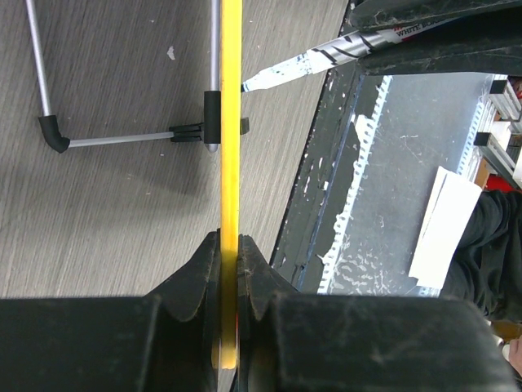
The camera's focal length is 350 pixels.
Which way is the yellow strip from the fingertips, left or right, and how far (cm)?

right: 0.3 centimetres

From fingertips to the marker at pixel x=351, y=46, what's the distance (cm)?

9.2 centimetres

How much more must the gripper move forward for its fingers to be level with the yellow strip (cm)?

1.4 centimetres

